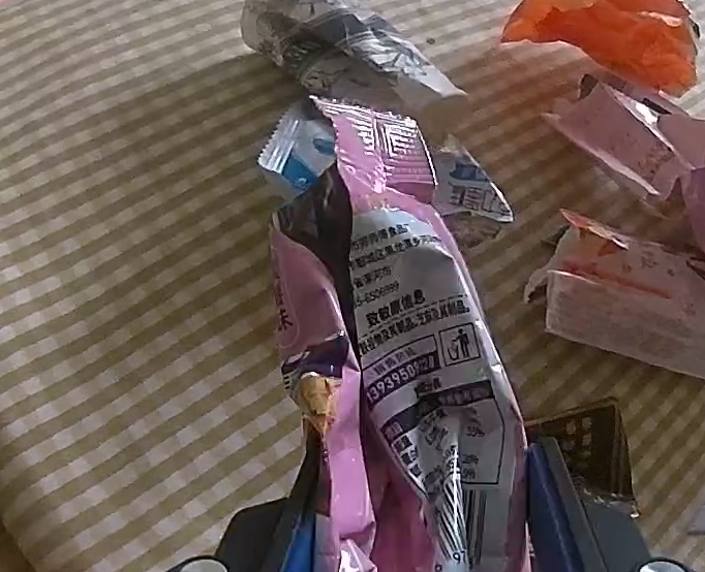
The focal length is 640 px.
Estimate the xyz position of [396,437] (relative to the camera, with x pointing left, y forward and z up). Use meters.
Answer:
(-0.008, 0.111, -0.027)

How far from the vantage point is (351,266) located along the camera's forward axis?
0.122 metres

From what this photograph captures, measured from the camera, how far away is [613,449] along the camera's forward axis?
20.8cm

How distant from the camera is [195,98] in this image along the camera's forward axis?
24.8cm

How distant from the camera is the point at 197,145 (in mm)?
239

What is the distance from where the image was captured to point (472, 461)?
108 mm

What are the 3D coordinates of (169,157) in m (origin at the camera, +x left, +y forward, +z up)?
(0.071, 0.235, 0.049)

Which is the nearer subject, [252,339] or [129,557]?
[129,557]

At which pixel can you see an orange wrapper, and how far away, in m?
[608, 24], 0.251 m

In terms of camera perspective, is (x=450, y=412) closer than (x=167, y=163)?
Yes

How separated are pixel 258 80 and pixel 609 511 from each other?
22.4 cm

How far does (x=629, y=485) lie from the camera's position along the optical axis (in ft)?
0.697

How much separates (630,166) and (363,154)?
16.1 cm

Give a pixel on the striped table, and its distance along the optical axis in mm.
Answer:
(100,267), 211 mm

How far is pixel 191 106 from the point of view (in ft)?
0.807

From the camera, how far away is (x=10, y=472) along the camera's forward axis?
6.78 inches

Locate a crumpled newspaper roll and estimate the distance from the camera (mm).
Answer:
[332, 36], 225 mm

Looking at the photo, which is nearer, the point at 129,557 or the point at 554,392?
the point at 129,557

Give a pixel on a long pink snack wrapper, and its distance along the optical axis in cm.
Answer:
(406, 432), 11.1 cm

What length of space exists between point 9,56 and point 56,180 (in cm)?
7.4

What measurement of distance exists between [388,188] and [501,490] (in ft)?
0.213
